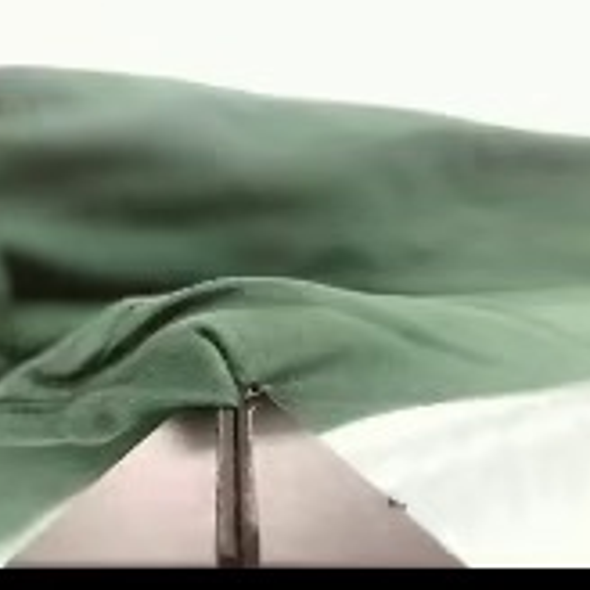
Operator: In this image, is the spot at (343, 62) over 340mm away from the camera?
Robot: yes
Operator: Tell me how far into the scene the spot at (185, 44) sits, measured from the camera. (Unit: millimetres) Tell me briefly.
Robot: 383mm or so.
Operator: What is the distance between the camera and the spot at (523, 59) in millimetres? Answer in a sentence.
Robot: I'd say 517mm.
Operator: Give me the range from the camera to the spot at (491, 26). (Unit: millimetres) Tell me briefly.
Robot: Maybe 502mm.
Operator: What's the distance to the spot at (577, 55) from the camera position in millimetres? Tell me briefly.
Robot: Somewhere near 546mm.
Operator: Now find how far the spot at (185, 44) is from the spot at (512, 109). (Unit: millimetres) Answer in a sentence.
Robot: It's about 215mm.
